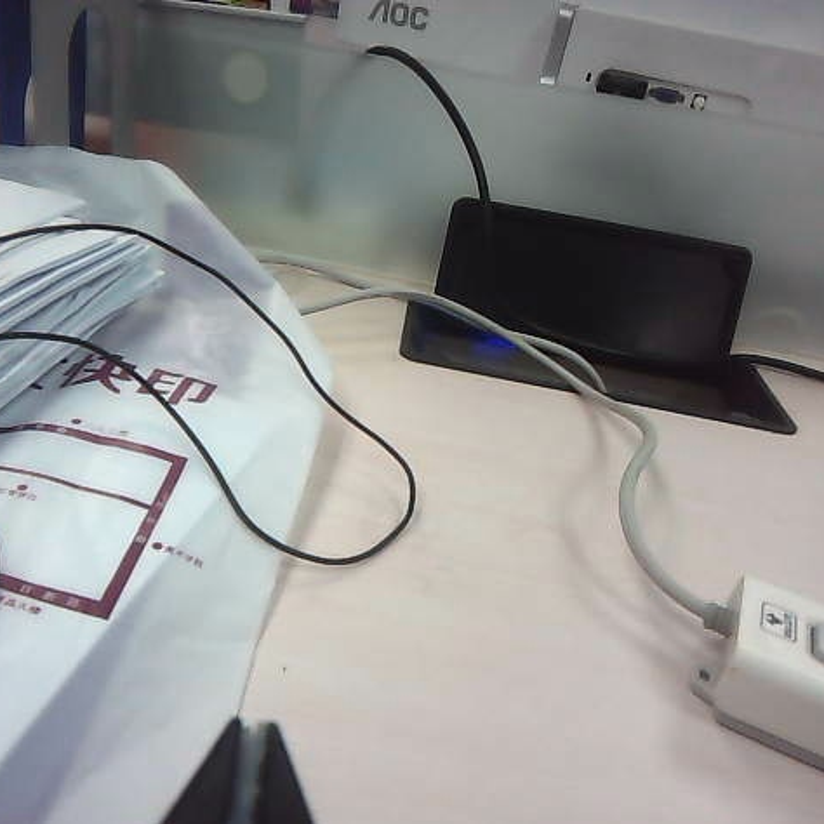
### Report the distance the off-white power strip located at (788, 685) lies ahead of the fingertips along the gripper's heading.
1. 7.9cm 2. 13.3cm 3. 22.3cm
2.

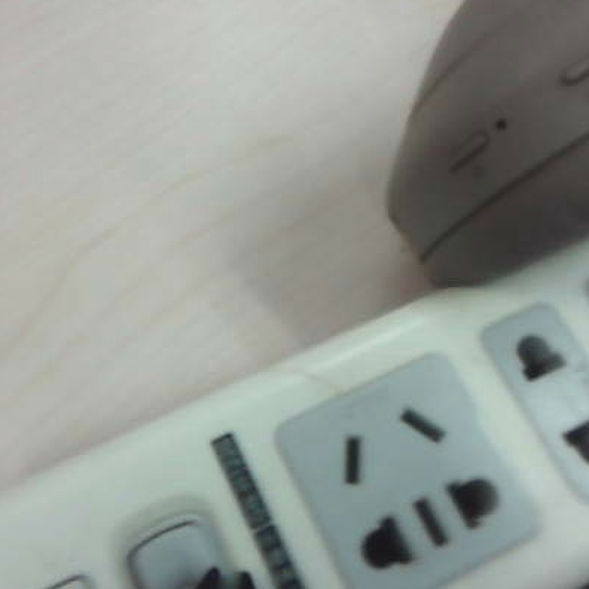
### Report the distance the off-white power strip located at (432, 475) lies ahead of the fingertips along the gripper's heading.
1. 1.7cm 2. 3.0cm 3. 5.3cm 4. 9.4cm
1.

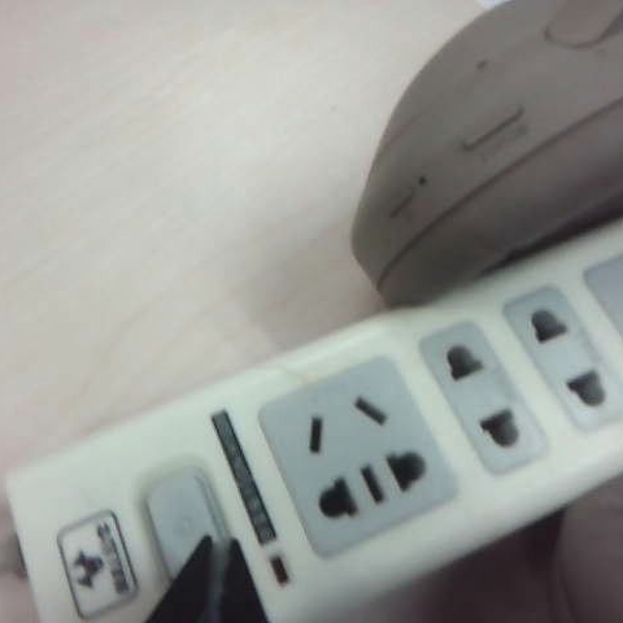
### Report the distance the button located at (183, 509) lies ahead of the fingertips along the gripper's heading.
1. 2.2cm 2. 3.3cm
1.

